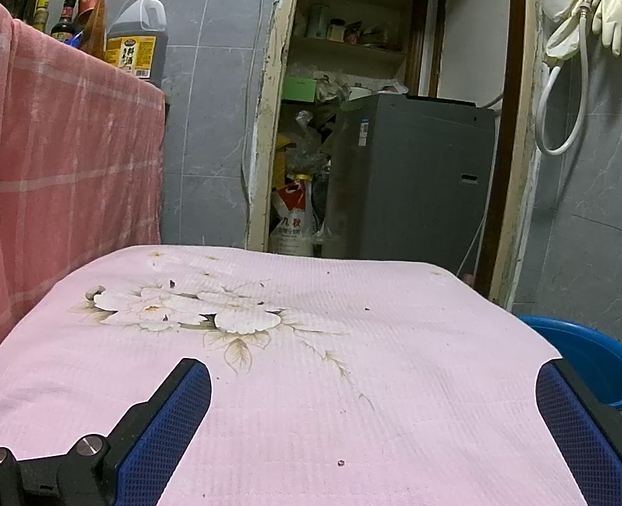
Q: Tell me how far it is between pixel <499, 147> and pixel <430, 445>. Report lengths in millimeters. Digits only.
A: 1095
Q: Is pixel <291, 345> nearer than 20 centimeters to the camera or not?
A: No.
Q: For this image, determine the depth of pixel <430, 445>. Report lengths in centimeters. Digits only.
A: 17.4
